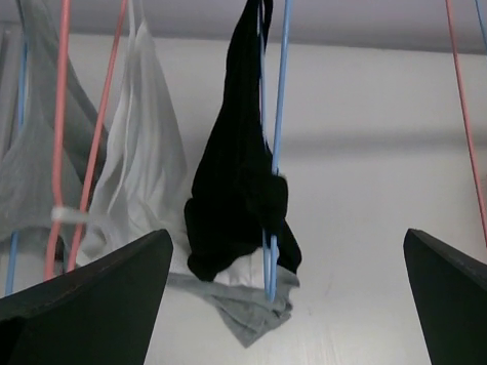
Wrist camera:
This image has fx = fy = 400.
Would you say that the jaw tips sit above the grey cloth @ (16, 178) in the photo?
No.
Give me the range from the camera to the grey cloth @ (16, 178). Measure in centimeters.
It's about 26 cm away.
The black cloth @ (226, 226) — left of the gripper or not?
Yes.
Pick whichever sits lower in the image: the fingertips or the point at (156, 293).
The point at (156, 293) is lower in the image.
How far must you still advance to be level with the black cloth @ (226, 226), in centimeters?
It's 16 cm.
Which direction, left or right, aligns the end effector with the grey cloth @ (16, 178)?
That's left.
